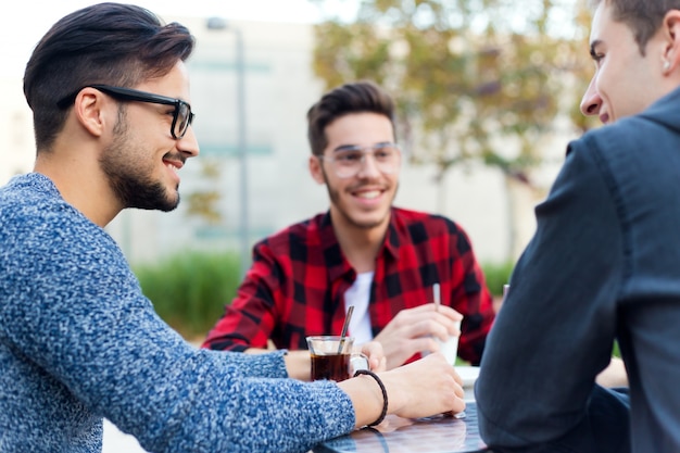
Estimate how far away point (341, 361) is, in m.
2.145
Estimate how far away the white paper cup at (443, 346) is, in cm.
251.8
